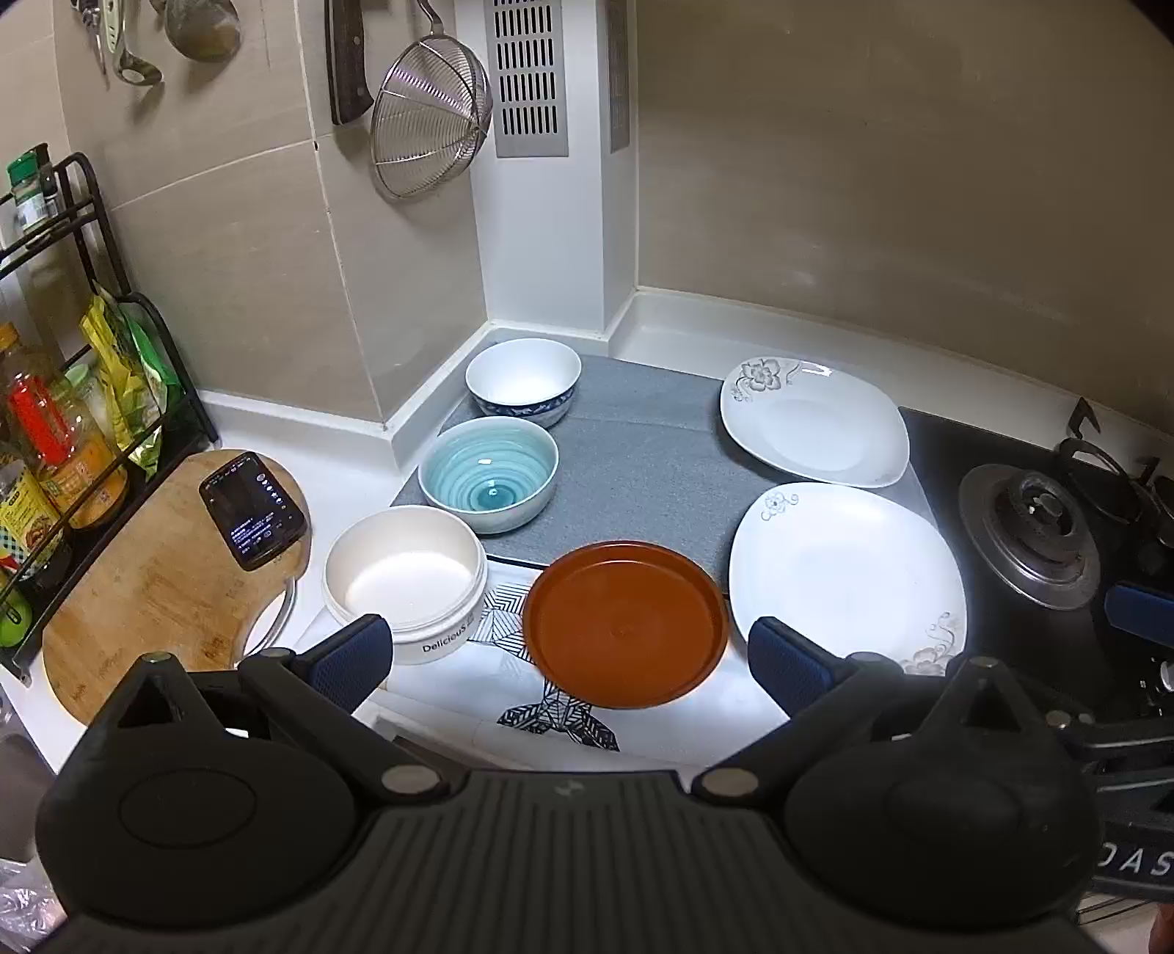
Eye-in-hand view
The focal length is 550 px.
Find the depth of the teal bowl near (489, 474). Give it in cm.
48.6 cm

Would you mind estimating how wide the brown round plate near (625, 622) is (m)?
0.145 m

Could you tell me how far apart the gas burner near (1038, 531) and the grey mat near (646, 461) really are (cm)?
40.9 cm

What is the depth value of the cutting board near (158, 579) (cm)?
39.1 cm

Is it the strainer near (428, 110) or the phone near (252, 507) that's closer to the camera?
the strainer

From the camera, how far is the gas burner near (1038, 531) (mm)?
387 mm

